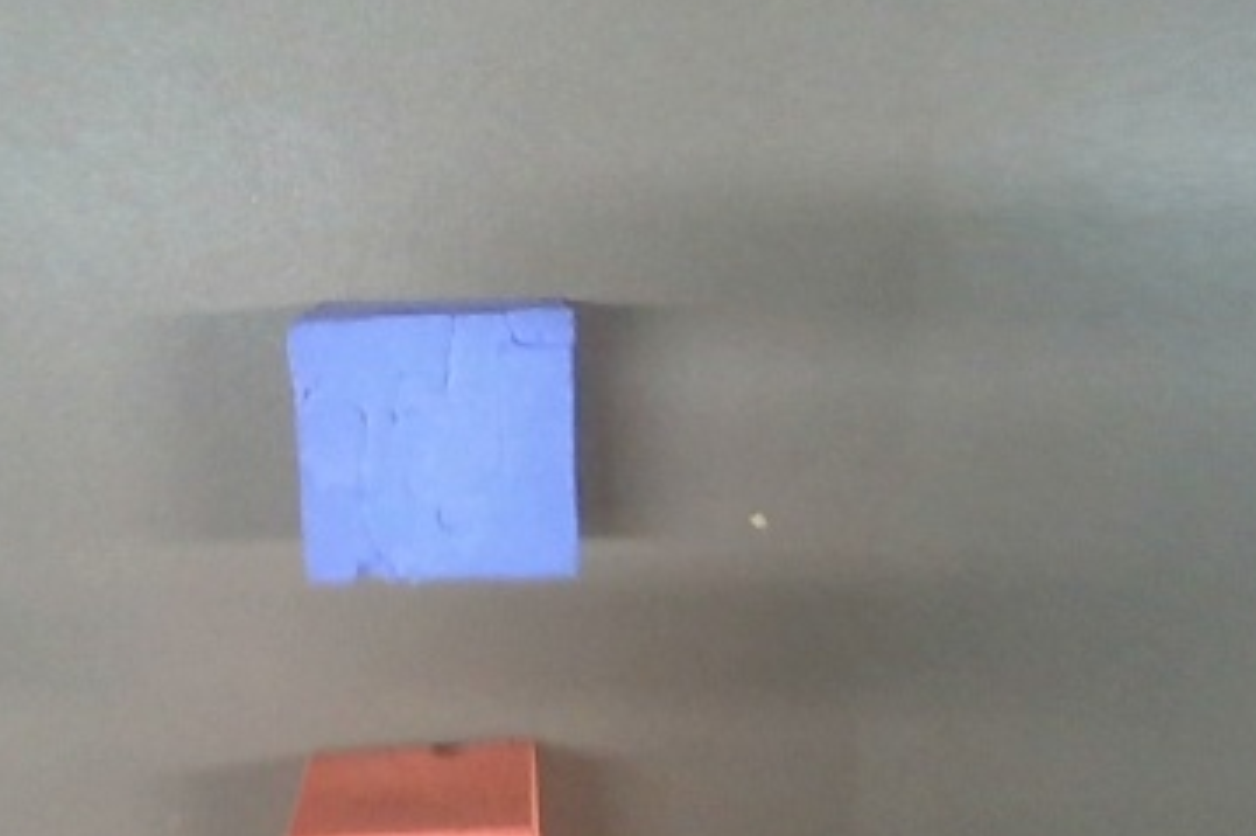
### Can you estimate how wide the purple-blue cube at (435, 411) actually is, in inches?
about 2.3 inches

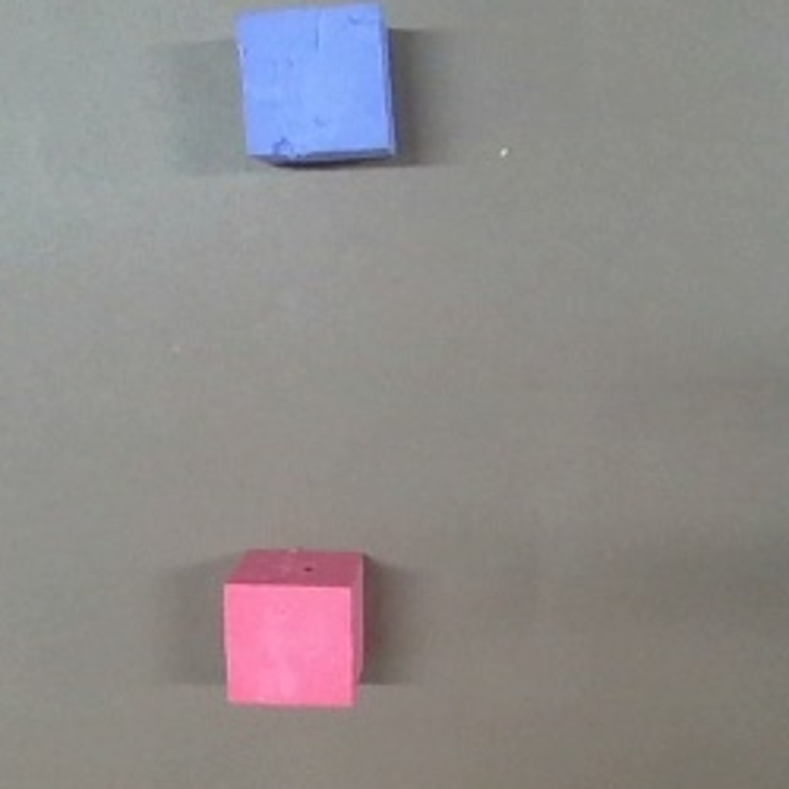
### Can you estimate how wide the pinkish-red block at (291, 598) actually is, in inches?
about 2.5 inches

